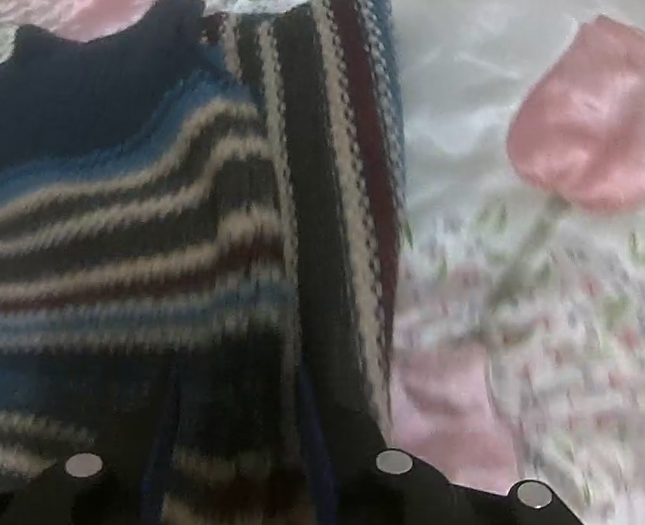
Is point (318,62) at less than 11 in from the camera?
Yes.
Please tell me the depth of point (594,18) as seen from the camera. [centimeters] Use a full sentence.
Point (594,18) lies at roughly 15.9 cm from the camera.
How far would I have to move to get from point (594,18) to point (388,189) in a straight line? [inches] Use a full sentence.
Point (388,189) lies at a distance from point (594,18) of about 5.0 in.
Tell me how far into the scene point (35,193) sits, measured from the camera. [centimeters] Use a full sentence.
Measured from the camera, point (35,193) is 18.5 cm away.
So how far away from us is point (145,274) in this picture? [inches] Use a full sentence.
The estimated depth of point (145,274) from the camera is 6.5 in.
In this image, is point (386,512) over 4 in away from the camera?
No.
